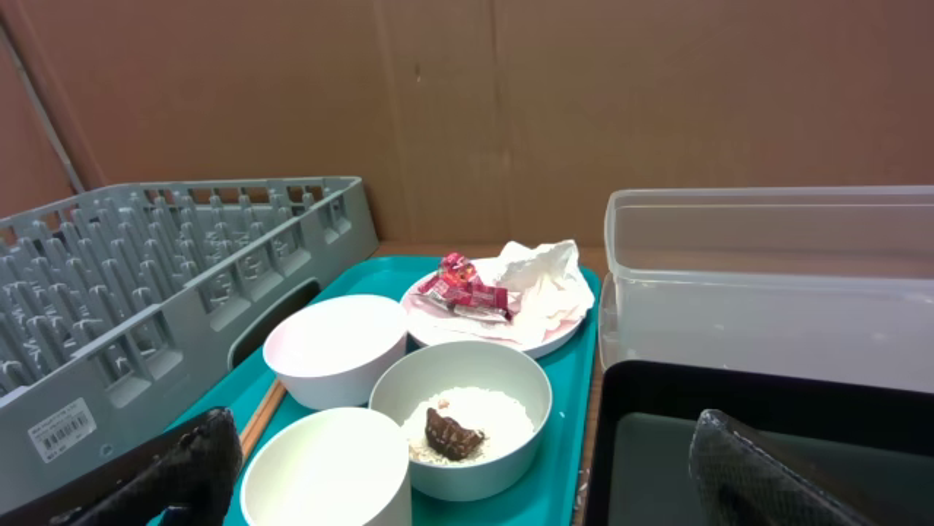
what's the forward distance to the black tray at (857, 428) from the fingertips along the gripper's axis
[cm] ~15.6 centimetres.
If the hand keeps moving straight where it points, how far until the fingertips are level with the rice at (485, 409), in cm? ~19.7 centimetres.
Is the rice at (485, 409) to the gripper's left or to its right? Right.
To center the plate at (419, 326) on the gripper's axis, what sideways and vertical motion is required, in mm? 45 millimetres left; 183 millimetres down.
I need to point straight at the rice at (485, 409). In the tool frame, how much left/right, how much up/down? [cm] 1.5 centimetres right; 17.0 centimetres down.
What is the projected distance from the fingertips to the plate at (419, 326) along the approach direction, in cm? ~32.9 centimetres.
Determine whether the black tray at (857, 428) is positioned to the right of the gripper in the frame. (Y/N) Y.
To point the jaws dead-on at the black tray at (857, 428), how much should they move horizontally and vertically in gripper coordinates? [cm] 24.8 centimetres right; 14.8 centimetres down.
